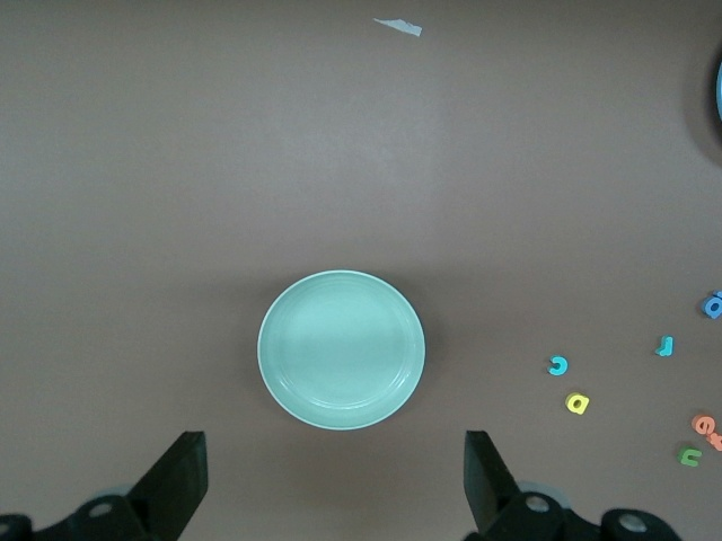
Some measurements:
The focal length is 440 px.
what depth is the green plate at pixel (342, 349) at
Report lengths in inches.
approximately 21.1in
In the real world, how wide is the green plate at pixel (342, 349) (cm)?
approximately 19.7cm
